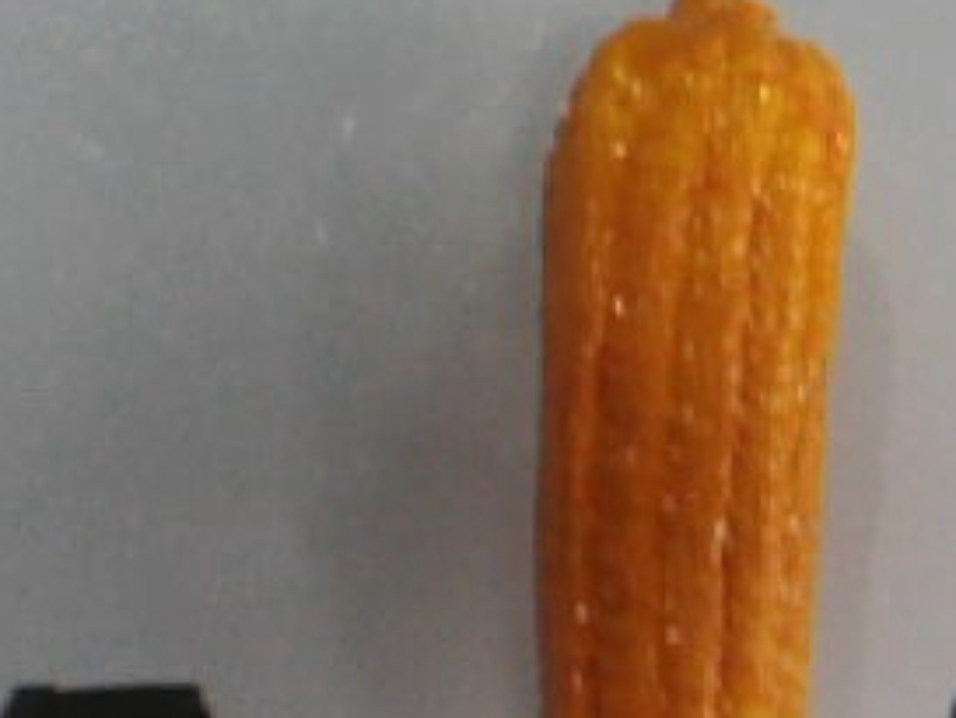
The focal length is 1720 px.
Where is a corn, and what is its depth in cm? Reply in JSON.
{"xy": [698, 173], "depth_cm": 24.4}
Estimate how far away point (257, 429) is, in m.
0.28
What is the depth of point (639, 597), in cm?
23.7
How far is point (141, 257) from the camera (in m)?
0.28
